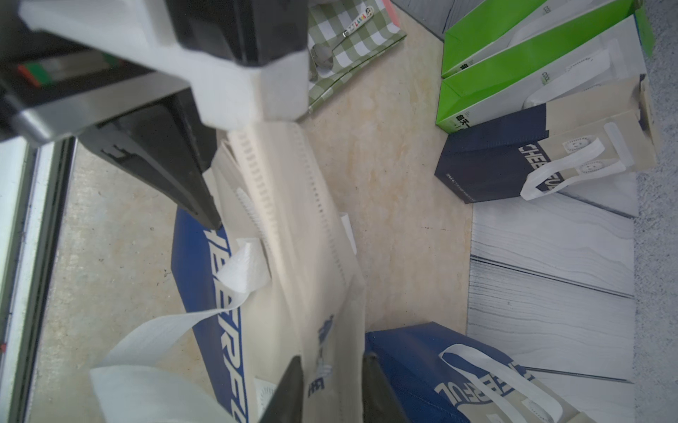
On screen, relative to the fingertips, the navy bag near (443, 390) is lower.
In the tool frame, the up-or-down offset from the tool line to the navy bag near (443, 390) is 0.203 m down.
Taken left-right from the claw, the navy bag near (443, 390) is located 0.129 m right.
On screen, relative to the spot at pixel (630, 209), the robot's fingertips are lower.
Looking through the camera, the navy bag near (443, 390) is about 0.283 m away.
